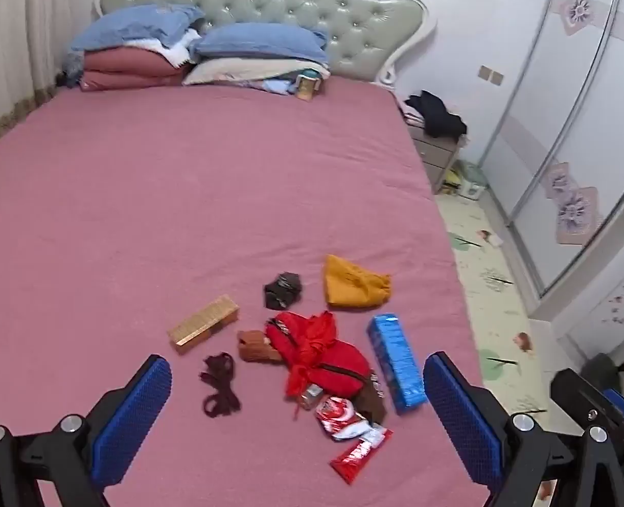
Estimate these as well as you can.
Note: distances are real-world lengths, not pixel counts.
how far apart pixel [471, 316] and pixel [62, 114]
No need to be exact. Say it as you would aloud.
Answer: Eighty-four inches.
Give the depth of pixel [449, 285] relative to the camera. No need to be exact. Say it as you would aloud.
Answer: Twenty-eight inches.
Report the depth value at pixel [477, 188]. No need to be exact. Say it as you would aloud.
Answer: Seventy-nine inches.
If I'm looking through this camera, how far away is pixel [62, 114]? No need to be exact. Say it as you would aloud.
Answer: Thirty-nine inches.
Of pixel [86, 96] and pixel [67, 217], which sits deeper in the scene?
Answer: Pixel [86, 96].
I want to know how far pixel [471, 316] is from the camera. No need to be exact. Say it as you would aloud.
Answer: Fifty-two inches.
